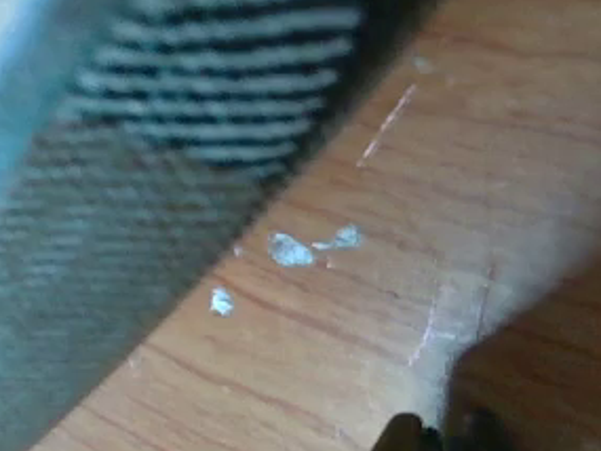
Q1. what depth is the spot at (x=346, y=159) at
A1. Around 95 mm

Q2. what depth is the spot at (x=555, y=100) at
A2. Around 76 mm

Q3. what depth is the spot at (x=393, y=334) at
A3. Around 99 mm

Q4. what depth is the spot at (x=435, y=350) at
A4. Around 96 mm

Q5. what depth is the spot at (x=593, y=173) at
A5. Around 76 mm

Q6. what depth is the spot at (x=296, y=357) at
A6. Around 112 mm

